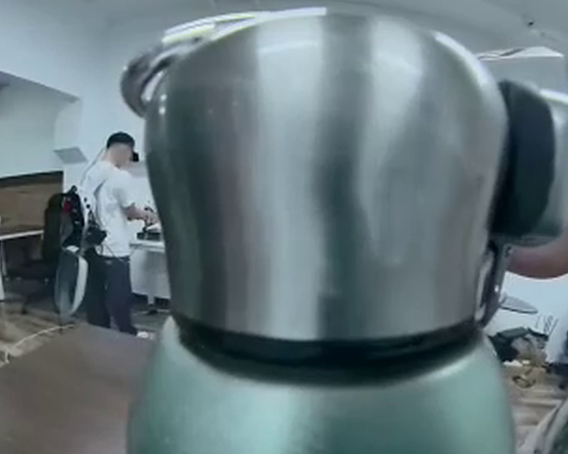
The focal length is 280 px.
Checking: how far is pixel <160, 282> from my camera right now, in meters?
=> 3.021
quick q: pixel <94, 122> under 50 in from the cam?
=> no
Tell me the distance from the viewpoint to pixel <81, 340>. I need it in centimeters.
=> 56.7
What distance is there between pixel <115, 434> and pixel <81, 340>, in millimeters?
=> 355
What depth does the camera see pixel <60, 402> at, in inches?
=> 13.7
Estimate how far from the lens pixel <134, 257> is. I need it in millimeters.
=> 2986
